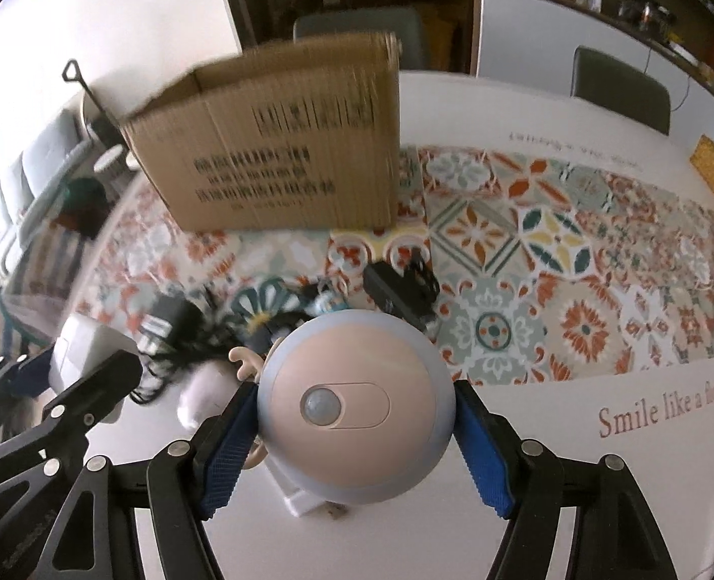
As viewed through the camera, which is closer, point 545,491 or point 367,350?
point 545,491

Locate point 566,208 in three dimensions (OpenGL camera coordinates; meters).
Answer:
(0.237, 0.096, -0.287)

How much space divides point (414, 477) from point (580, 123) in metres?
0.62

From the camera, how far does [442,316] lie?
234 millimetres

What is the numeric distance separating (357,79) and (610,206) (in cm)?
34.4

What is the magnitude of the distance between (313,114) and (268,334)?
153 millimetres

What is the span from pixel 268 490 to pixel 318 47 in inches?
15.44

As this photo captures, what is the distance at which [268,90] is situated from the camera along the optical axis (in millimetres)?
165

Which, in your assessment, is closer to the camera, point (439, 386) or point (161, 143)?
point (439, 386)

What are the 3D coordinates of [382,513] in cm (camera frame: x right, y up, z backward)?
(1.7, -14.5, -16.4)

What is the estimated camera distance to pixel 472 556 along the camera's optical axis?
13.9 cm

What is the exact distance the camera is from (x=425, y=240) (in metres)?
0.28

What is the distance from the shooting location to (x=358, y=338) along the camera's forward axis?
0.327ft

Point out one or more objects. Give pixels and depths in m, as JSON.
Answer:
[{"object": "patterned tablecloth", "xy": [577, 270], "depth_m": 0.244}, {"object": "round night light", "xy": [352, 412], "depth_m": 0.089}, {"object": "leftover black adapter", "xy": [163, 321], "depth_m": 0.220}]

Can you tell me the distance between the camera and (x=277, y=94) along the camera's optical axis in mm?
168

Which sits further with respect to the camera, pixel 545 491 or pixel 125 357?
pixel 125 357

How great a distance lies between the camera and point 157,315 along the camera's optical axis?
0.742ft

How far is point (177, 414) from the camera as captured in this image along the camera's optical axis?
8.22 inches
